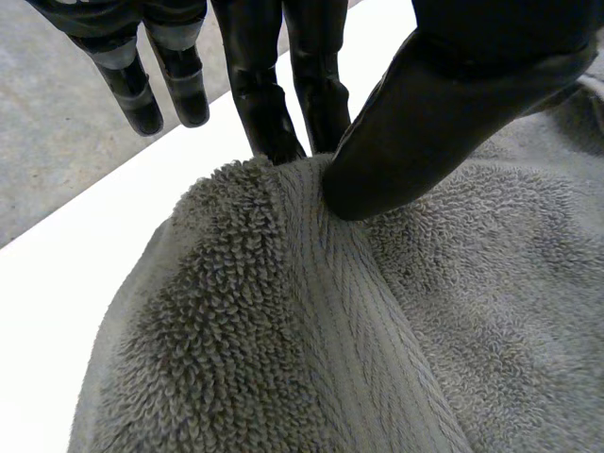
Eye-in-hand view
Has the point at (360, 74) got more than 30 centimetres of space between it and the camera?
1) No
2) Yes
2) Yes
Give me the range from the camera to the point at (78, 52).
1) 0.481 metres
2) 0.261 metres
1) 0.481 metres
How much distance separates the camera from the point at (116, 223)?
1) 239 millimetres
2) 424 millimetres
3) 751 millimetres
2) 424 millimetres
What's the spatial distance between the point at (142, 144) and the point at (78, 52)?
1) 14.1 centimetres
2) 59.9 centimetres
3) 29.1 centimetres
1) 14.1 centimetres
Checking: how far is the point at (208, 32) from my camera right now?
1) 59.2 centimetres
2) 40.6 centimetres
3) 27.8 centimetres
1) 59.2 centimetres
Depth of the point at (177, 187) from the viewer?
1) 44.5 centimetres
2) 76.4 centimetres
1) 44.5 centimetres
